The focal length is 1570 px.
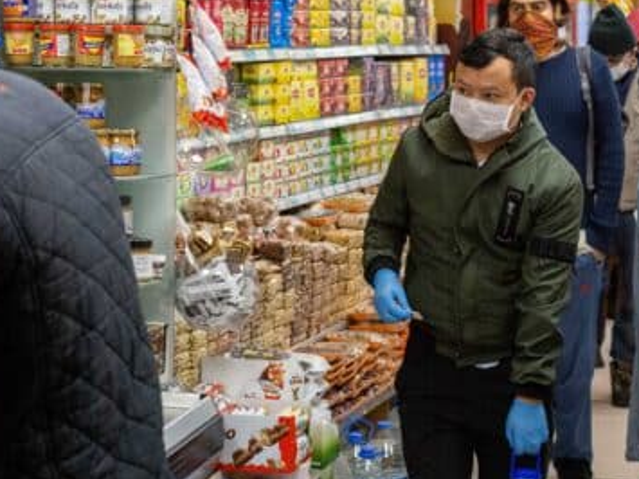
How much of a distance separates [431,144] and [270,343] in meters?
1.50

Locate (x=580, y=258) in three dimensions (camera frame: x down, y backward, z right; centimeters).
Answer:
(7, -611, 100)

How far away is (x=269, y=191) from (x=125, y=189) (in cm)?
170

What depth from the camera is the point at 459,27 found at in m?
8.82

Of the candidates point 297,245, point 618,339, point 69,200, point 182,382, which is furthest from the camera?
point 618,339

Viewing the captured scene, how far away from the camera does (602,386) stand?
28.3 feet

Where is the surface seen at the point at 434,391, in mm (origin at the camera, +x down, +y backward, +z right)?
(413, -4298, 312)

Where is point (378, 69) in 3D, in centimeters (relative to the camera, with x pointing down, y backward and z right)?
(-81, -753, 28)

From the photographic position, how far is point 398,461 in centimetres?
622

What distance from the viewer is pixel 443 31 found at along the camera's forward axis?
8.82 metres

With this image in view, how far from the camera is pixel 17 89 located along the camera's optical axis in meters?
2.30

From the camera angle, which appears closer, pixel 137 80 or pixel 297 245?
pixel 137 80

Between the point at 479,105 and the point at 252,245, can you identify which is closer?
the point at 479,105

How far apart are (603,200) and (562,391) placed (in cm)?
82

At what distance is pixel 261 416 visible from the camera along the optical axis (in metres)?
4.39

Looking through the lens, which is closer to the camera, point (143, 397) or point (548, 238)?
point (143, 397)

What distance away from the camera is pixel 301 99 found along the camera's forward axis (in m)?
6.52

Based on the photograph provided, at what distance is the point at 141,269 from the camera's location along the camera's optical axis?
4.48m

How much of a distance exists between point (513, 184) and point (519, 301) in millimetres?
307

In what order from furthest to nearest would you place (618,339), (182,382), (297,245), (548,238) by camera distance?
(618,339)
(297,245)
(182,382)
(548,238)

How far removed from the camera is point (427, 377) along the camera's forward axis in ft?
14.1

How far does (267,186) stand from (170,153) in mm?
1662

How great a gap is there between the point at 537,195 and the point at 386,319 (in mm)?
559
